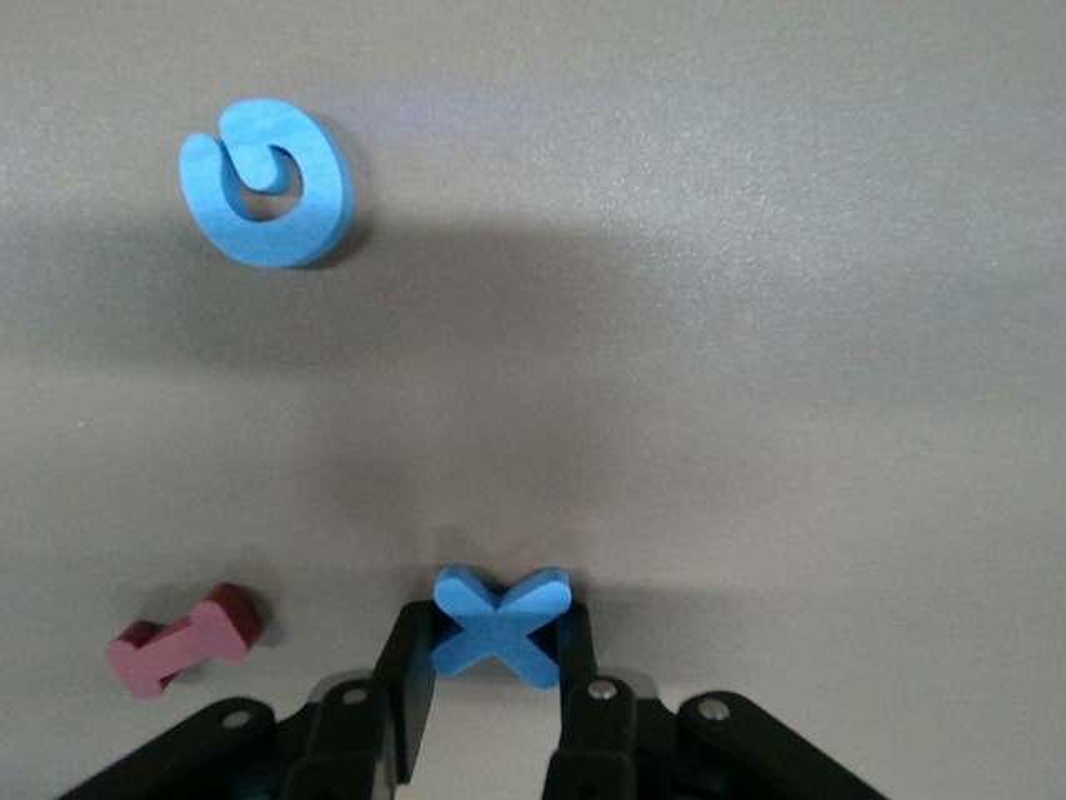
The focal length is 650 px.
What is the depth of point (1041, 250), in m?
0.137
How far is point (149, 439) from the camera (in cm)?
14.5
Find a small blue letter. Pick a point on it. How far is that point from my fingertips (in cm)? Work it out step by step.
Where the fingertips would meet: pixel (494, 637), depth ~ 16.4 cm
Small blue letter: pixel (260, 129), depth ~ 12.4 cm
Forward = object depth - fingertip depth = 12.4 - 16.4 = -4.0 cm
Right of the fingertips ~ -4.3 cm
Down from the fingertips ~ -11.3 cm
Total distance = sqrt(forward**2 + right**2 + down**2) = sqrt((-4.0)**2 + (-4.3)**2 + (-11.3)**2) = 12.7 cm
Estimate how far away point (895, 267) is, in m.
0.137
